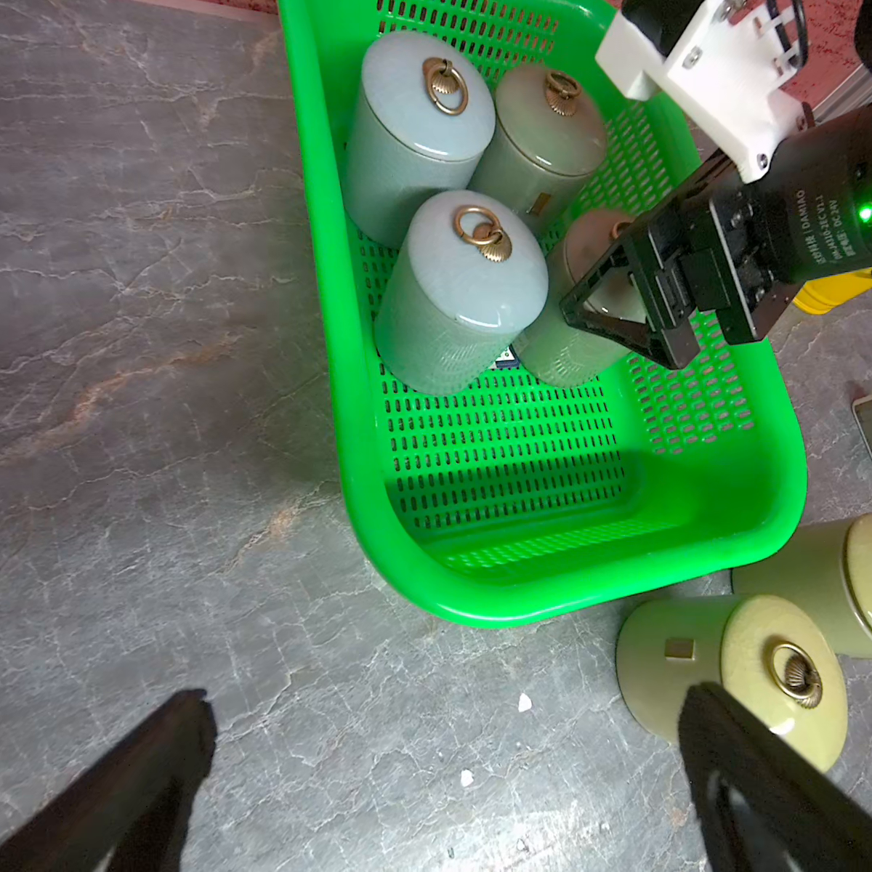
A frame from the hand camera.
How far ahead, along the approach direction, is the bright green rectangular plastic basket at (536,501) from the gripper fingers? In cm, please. 20.6 cm
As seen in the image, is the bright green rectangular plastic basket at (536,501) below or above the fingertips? Above
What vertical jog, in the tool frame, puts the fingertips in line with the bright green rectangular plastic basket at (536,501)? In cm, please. Down by 9.4 cm
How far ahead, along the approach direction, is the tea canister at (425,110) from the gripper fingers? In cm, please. 24.4 cm
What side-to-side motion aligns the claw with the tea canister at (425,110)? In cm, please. Left by 1.1 cm
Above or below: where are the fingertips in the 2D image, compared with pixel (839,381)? Below
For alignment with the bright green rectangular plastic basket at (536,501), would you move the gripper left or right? Right
